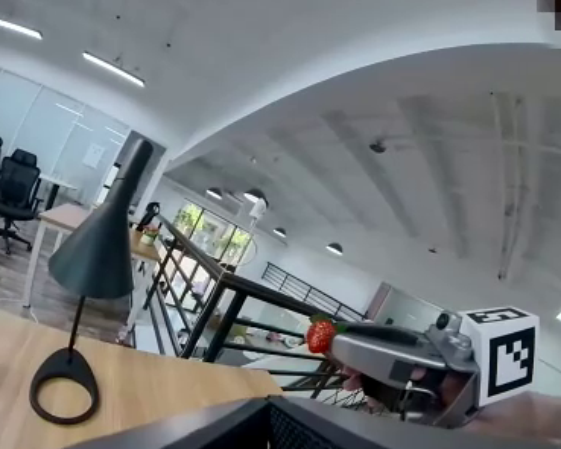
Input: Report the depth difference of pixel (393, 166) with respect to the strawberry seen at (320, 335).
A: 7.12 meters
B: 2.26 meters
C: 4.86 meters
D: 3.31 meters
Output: D: 3.31 meters
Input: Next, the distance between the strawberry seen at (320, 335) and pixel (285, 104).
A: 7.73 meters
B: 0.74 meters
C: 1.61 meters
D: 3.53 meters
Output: C: 1.61 meters
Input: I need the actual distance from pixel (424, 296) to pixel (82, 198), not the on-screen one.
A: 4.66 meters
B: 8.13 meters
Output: B: 8.13 meters
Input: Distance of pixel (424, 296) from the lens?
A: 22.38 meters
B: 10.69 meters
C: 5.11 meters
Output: C: 5.11 meters
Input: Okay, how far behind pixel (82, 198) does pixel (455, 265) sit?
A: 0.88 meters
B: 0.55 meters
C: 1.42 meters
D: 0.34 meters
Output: A: 0.88 meters
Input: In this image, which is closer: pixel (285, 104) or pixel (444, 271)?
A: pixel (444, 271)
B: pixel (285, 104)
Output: B: pixel (285, 104)
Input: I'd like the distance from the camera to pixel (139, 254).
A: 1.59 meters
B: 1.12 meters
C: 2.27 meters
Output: A: 1.59 meters
